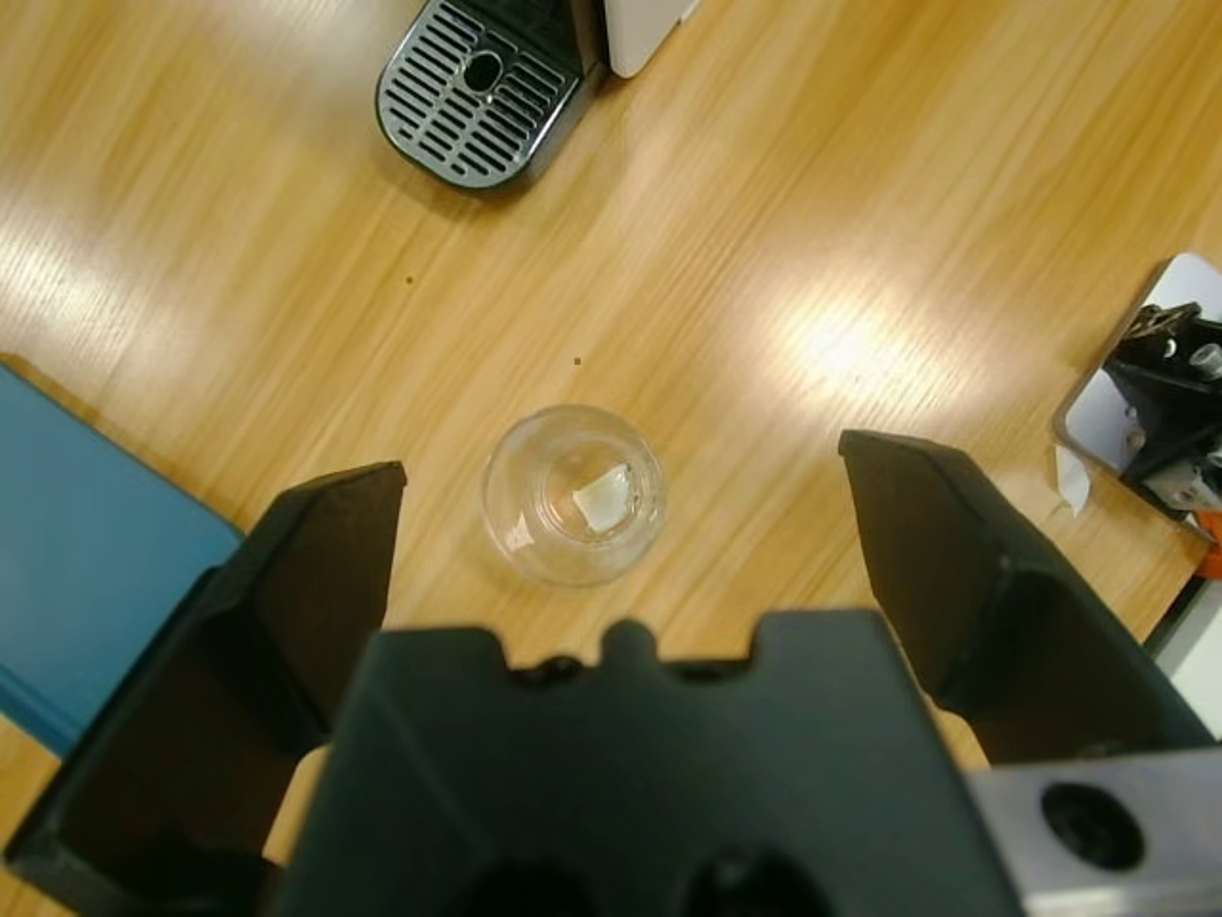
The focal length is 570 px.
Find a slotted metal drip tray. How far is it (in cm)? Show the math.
Pixel: (468, 100)
Endpoints: (393, 55), (539, 145)
Apparent size = √((539 − 393)² + (145 − 55)²) = 172 px
True size ≈ 8.3 cm
Distance = focal length × true size / apparent size = 570 × 8.3 / 172 = 27.5 cm
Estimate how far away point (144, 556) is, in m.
0.311
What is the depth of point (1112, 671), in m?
0.062
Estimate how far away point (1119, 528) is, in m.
0.285
